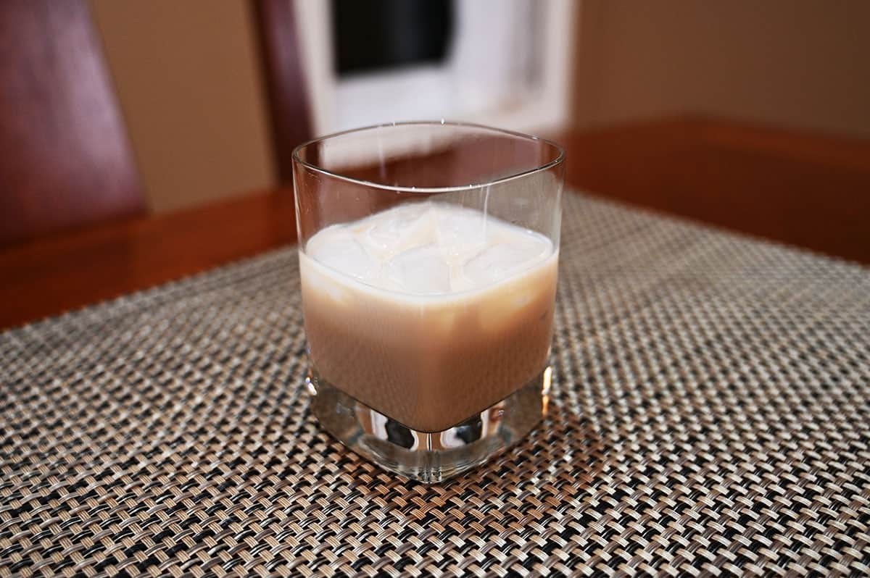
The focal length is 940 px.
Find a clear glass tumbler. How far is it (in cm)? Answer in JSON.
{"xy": [429, 288], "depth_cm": 28.4}
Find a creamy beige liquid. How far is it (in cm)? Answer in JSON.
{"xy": [428, 309], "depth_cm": 28.4}
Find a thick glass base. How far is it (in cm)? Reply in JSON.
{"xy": [430, 444], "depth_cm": 30.2}
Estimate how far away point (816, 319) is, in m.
0.40
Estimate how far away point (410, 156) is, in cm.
38.0
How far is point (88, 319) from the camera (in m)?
0.41
